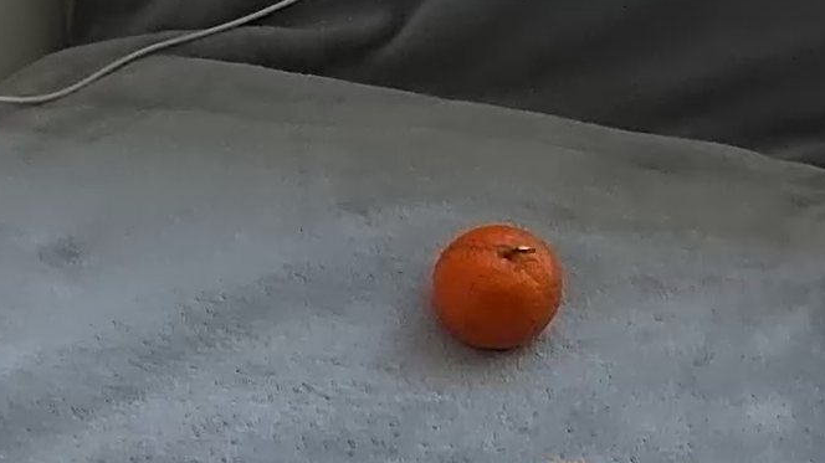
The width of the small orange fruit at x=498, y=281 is 4.1 cm.
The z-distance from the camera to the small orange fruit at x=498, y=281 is 23.2 cm.
